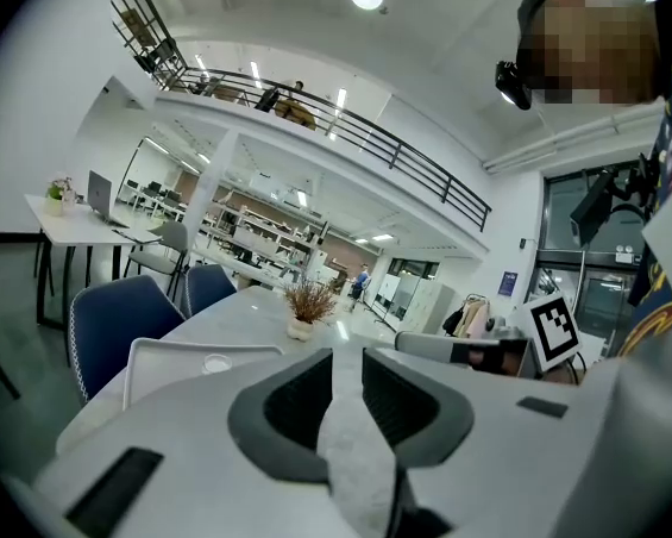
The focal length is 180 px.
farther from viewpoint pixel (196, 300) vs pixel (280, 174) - Pixel (280, 174)
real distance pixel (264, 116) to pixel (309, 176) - 1.71 m
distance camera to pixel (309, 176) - 3.82 m
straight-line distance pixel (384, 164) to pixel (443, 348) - 3.50 m
